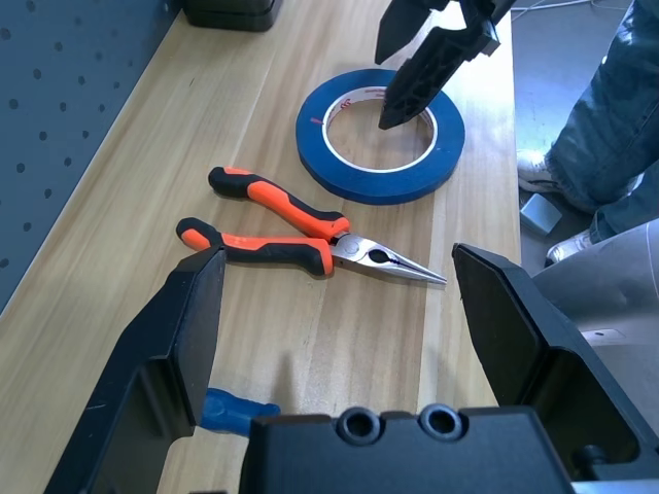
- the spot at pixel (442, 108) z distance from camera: 30.0 cm
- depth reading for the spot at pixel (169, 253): 25.6 cm
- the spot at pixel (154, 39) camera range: 34.5 cm
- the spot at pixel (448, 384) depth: 21.2 cm
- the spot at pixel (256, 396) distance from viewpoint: 21.6 cm
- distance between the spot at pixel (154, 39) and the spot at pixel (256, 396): 31.0 cm
